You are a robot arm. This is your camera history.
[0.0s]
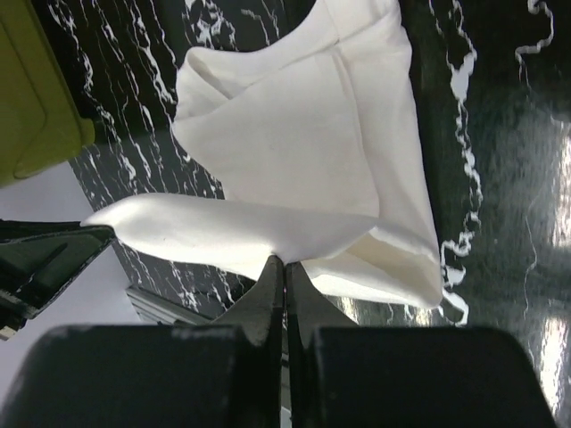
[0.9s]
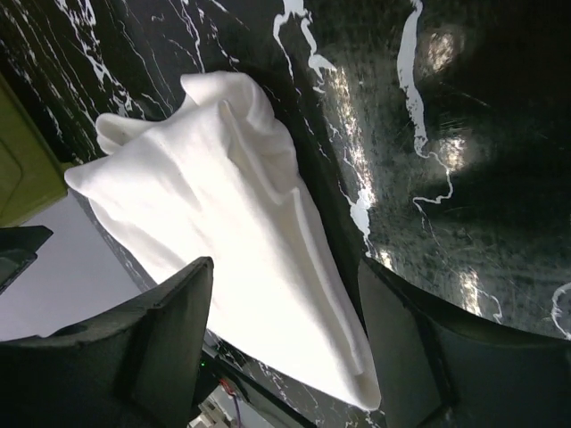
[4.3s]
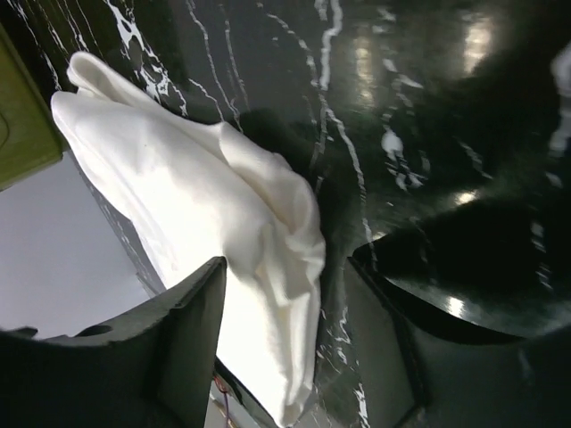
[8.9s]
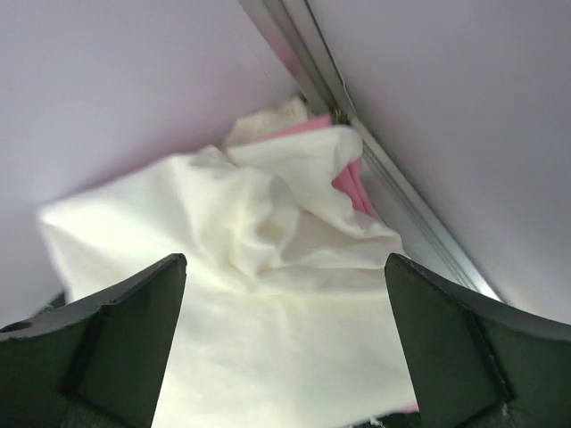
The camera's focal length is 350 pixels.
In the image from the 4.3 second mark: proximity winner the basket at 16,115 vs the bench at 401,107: The bench.
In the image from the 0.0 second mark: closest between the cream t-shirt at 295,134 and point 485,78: Point 485,78.
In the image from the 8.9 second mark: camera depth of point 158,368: 118mm.
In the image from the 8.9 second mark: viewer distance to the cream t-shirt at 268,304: 223mm.
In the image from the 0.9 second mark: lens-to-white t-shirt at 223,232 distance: 202mm.
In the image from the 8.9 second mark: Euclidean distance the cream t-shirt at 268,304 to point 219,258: 44mm.
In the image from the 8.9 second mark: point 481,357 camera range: 77mm.
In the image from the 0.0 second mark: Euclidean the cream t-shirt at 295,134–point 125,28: 250mm.
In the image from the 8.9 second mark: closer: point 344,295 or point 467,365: Point 467,365.
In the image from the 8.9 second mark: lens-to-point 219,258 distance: 212mm.
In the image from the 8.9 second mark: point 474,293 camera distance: 99mm.
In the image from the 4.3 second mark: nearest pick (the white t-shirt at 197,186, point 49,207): The white t-shirt at 197,186.
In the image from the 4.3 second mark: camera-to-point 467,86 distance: 79mm.
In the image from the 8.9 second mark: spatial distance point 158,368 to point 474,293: 103mm.
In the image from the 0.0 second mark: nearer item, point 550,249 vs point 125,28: Point 550,249.
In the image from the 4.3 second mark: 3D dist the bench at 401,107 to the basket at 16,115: 464mm.
